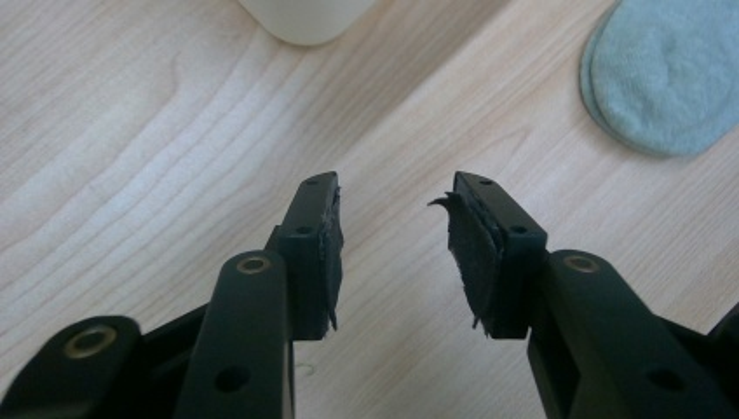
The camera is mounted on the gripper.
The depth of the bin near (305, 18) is 0.158m.
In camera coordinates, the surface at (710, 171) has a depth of 0.175m.
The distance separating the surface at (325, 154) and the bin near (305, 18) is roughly 0.057m.
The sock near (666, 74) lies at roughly 0.166m from the camera.
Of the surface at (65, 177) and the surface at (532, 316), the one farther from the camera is the surface at (65, 177).
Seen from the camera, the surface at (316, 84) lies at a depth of 0.173m.
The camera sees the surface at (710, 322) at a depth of 0.173m.
